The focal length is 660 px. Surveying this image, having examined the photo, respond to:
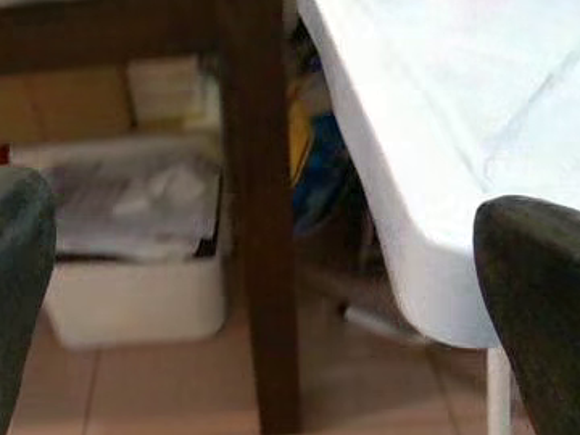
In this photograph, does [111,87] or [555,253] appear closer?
[555,253]

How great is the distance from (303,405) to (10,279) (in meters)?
0.991

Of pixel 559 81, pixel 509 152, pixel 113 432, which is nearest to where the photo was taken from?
pixel 509 152

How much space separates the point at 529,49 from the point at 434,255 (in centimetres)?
17.7

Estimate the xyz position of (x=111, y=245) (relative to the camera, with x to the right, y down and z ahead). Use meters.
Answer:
(-0.263, 0.041, 0.951)

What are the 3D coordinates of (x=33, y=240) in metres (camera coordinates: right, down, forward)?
(-0.035, 0.003, 0.087)

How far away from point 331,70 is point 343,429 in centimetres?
72.6

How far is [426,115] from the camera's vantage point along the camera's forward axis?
0.964 ft

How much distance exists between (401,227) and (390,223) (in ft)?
0.049

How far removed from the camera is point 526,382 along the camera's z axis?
0.094 metres

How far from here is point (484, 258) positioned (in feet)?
0.348

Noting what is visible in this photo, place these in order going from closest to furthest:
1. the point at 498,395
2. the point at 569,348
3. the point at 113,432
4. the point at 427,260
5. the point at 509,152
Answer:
the point at 569,348 → the point at 427,260 → the point at 509,152 → the point at 498,395 → the point at 113,432

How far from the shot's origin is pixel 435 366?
108.3cm

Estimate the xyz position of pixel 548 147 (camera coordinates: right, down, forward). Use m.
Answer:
(0.101, -0.028, 0.266)

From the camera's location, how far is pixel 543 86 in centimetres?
31.2

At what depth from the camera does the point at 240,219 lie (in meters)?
0.757

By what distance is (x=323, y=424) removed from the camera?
1003 mm

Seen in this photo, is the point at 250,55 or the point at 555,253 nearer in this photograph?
the point at 555,253

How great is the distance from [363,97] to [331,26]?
10.4cm

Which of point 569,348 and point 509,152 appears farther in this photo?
point 509,152

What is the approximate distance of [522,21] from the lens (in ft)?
1.254

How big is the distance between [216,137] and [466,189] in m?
0.896

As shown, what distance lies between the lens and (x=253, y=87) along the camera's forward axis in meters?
0.631
